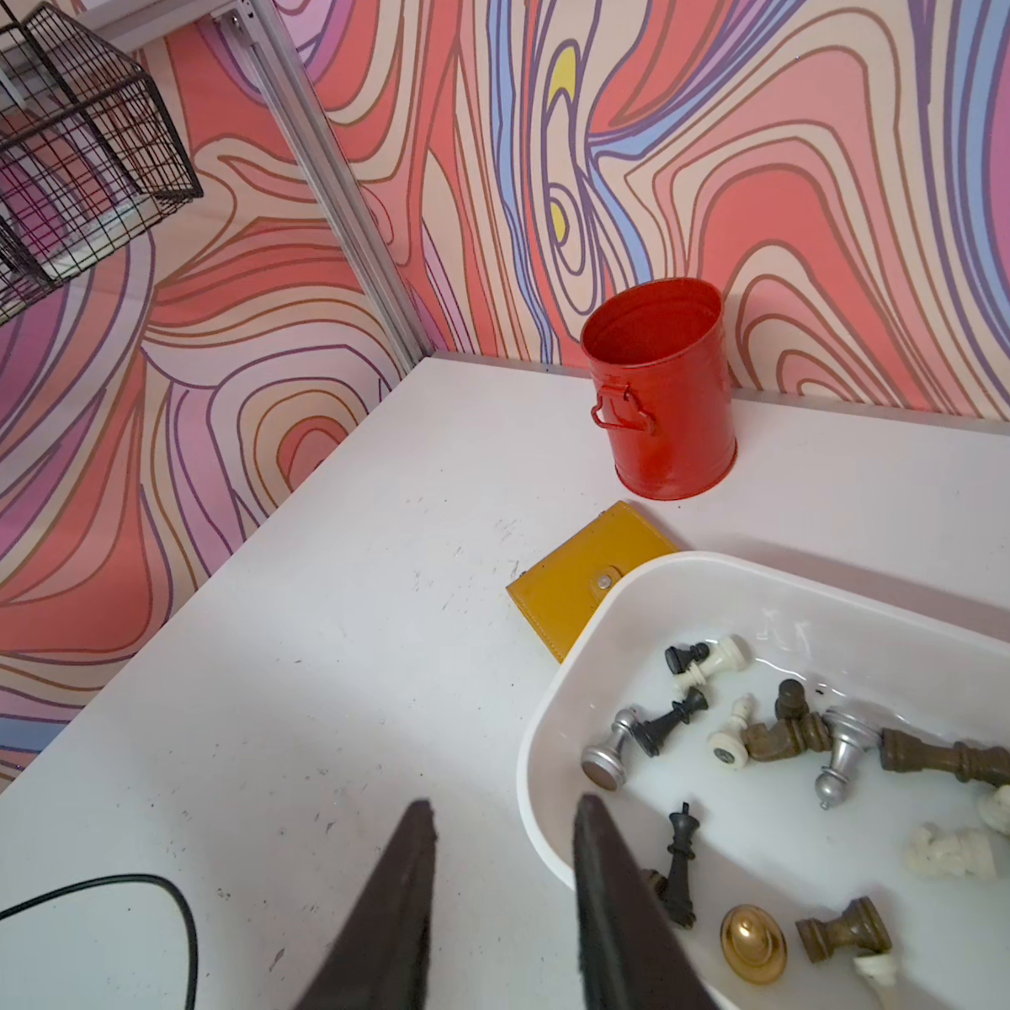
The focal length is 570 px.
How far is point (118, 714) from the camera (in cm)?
49.0
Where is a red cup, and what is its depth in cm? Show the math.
Location: (650, 338)
Edges: (596, 396), (729, 383)
Span in pixels = sqrt((729 - 596)^2 + (396 - 383)^2) = 134 px
Actual span: about 9.3 cm
Distance = focal length * actual span / span in pixels = 570 * 9.3 / 134 = 39.6 cm
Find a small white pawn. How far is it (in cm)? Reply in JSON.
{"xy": [729, 748], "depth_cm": 29.0}
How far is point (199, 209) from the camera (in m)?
0.56
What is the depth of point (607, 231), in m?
0.49
